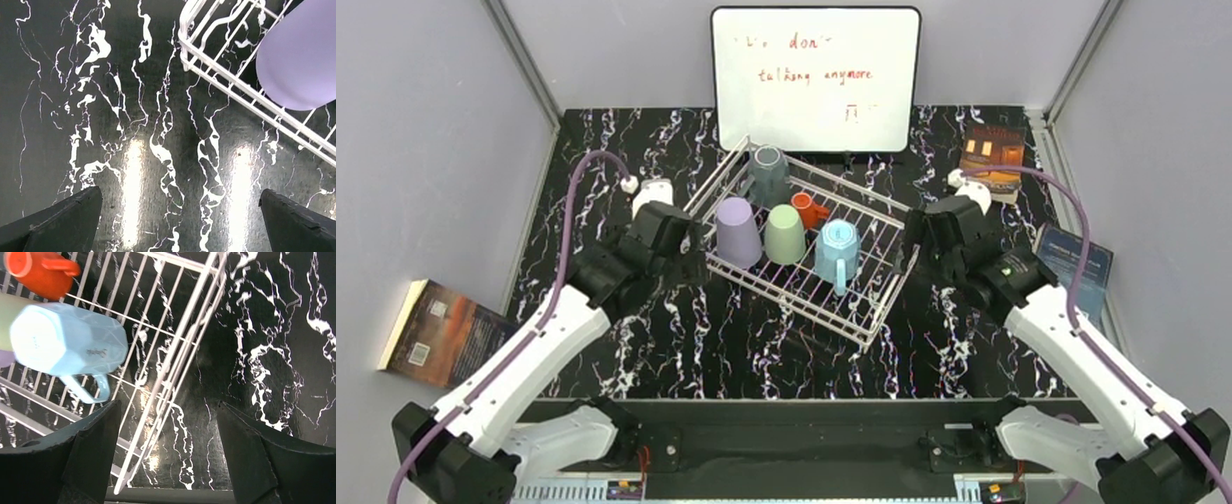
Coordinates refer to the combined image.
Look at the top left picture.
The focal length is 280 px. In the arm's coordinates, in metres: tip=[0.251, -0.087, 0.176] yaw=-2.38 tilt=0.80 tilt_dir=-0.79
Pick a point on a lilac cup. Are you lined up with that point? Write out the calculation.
Lilac cup: pixel (327, 47)
Where the gripper would land if lowered vertically: (186, 164)
Error right in the image ≈ 0.083 m
Error up in the image ≈ 0.083 m
Image right, in the arm's axes = (cos(yaw), sin(yaw)) = (cos(-2.38), sin(-2.38)) = (-0.724, -0.690)
Image up, in the arm's axes = (-sin(yaw), cos(yaw)) = (0.690, -0.724)
Move = error right × image right + error up × image up = 0.083 × (-0.724, -0.690) + 0.083 × (0.690, -0.724) = (-0.003, -0.117) m
Goal = tip + move = (0.251, -0.087) + (-0.003, -0.117) = (0.248, -0.204) m
Distance to move = √((-0.003)² + (-0.117)²) = 0.117 m
Lined up (within 0.02 m)? 0.117 ≥ 0.02, so no
